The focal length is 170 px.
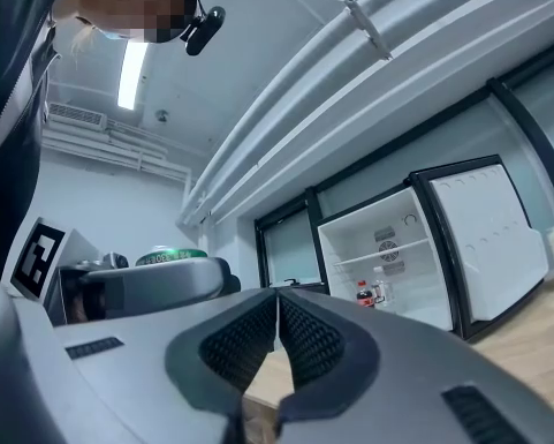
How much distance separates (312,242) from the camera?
156.4cm

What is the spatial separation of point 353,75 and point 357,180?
77.3 centimetres

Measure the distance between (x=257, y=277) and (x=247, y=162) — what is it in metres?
1.27

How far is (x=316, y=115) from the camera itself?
1070 mm

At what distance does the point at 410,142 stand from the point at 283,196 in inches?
45.96

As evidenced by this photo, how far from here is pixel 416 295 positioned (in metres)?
0.53

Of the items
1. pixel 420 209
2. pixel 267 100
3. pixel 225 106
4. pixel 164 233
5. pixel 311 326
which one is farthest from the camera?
pixel 164 233

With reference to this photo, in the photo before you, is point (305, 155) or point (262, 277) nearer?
point (305, 155)

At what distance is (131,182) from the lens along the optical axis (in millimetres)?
2081

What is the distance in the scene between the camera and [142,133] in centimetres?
201.9

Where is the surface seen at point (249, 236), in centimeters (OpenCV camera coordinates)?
(-33.2, 18.2, 208.1)

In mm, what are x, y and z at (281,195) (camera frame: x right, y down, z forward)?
(44, -252, 1636)

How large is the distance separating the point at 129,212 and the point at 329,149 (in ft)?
8.44

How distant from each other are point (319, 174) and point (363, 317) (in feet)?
4.62

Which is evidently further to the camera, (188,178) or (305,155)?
(188,178)

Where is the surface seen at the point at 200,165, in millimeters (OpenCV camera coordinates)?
(-1303, -945, 2734)

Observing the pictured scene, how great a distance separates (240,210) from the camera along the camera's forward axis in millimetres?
2019

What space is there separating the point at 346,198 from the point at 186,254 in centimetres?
140.4

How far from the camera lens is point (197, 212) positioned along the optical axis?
7.273 ft

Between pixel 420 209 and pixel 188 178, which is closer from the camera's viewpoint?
pixel 420 209

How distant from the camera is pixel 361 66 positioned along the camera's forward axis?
68.8cm

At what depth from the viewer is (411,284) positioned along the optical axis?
1.822ft

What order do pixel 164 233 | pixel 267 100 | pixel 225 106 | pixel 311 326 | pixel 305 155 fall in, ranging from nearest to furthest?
pixel 311 326, pixel 267 100, pixel 305 155, pixel 225 106, pixel 164 233
